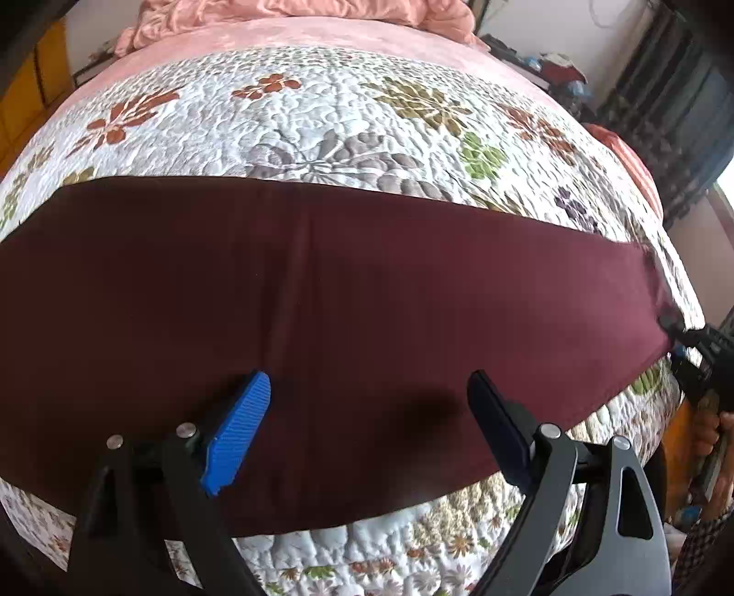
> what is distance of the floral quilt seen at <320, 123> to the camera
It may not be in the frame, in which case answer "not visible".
0.214 m
